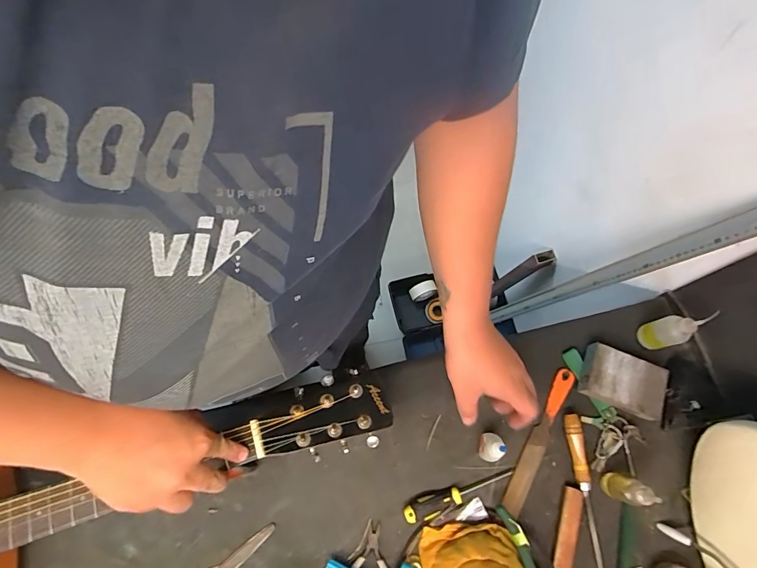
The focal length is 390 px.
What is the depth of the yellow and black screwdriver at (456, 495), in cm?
50.8
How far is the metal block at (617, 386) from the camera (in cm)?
54.1
